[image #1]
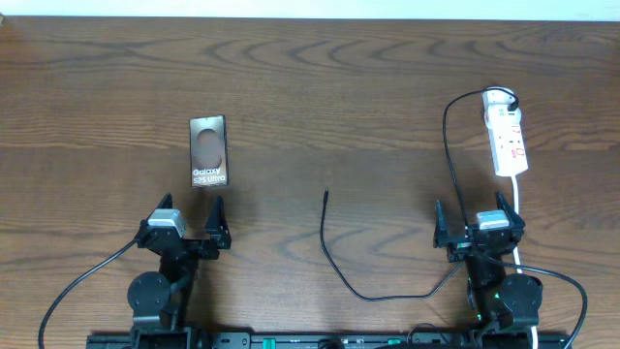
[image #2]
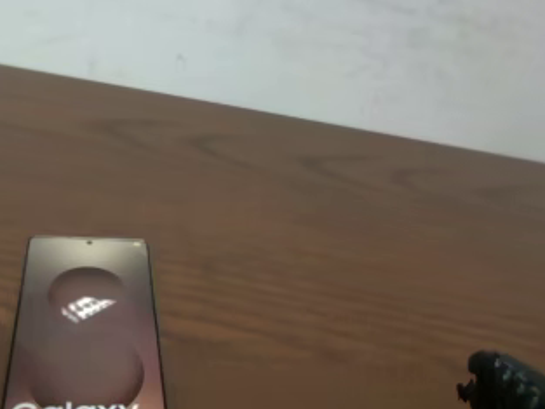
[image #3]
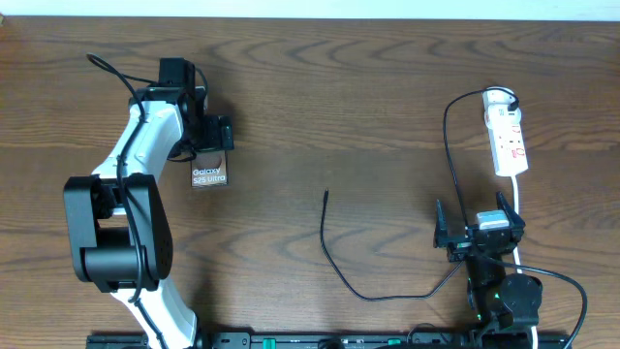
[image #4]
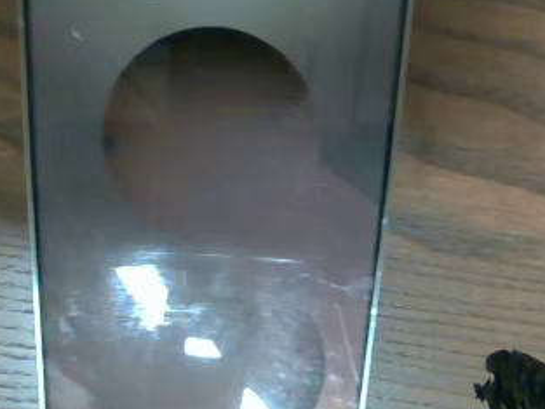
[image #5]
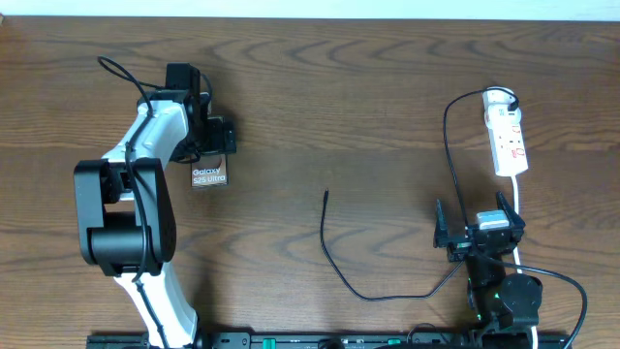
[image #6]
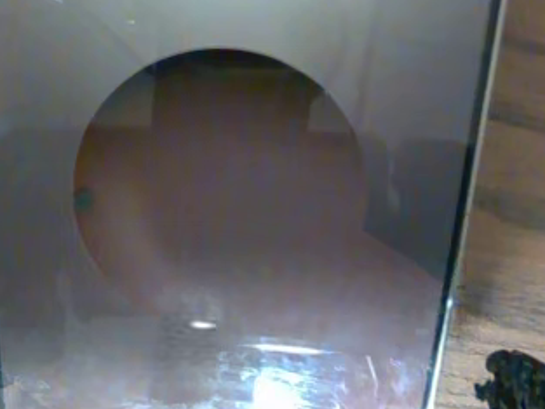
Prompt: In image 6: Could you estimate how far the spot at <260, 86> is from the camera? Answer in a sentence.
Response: I'd say 8.8 centimetres.

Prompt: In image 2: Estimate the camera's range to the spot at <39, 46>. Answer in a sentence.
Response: That's 55.4 centimetres.

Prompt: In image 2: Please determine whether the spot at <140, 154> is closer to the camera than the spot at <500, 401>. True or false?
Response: False.

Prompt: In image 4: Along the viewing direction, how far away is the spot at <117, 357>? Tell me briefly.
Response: 12.9 centimetres or so.

